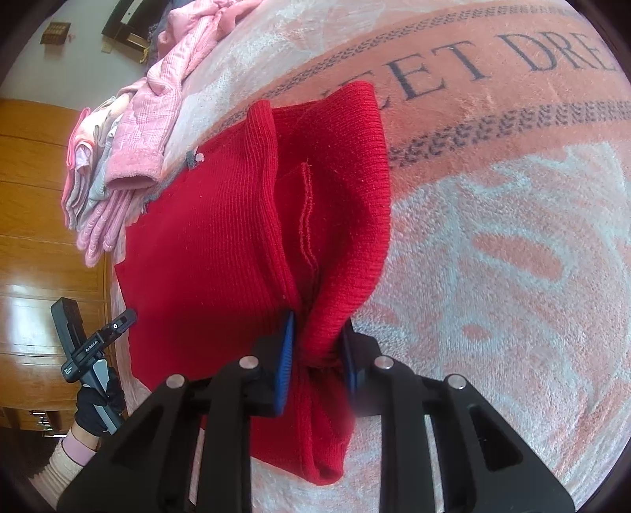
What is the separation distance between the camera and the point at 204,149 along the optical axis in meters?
0.206

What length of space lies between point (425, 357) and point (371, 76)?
6.45 inches

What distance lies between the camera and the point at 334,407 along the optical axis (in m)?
0.112

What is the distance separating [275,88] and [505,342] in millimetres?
237

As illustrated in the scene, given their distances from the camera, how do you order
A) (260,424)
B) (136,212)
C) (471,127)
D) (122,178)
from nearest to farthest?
(471,127)
(260,424)
(122,178)
(136,212)

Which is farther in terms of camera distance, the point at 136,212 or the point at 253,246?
the point at 136,212

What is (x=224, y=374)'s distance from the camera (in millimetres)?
69

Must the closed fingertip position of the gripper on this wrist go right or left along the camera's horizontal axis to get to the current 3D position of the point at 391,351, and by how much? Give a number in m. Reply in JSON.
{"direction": "right", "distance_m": 0.034}

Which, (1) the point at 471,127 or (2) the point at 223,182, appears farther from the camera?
(2) the point at 223,182

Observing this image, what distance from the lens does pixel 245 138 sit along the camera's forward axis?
0.159m

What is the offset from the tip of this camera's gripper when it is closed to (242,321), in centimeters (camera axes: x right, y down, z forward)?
(-4.7, 0.2, 0.9)

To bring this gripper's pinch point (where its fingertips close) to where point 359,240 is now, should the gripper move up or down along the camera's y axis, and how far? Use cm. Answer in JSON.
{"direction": "up", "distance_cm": 4.4}

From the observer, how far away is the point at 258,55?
19.8cm

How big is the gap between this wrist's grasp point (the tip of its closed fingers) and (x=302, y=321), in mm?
17

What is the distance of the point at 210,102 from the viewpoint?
0.789 ft

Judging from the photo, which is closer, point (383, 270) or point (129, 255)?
point (383, 270)

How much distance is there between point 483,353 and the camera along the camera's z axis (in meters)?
0.081

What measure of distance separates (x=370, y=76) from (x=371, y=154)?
7.4 centimetres

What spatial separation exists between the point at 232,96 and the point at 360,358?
0.886 ft

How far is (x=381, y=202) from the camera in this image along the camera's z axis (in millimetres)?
99

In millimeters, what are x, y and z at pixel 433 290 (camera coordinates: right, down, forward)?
(50, 14, 97)

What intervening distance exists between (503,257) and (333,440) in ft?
0.419

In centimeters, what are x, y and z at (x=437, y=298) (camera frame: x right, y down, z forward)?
(5.2, 1.7, 9.5)

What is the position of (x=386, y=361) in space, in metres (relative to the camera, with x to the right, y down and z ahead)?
(0.024, 0.035, 0.076)

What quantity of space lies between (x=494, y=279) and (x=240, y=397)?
0.104 metres

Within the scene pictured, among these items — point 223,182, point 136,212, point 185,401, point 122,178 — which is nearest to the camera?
point 185,401

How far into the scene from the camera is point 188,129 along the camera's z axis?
0.863 feet
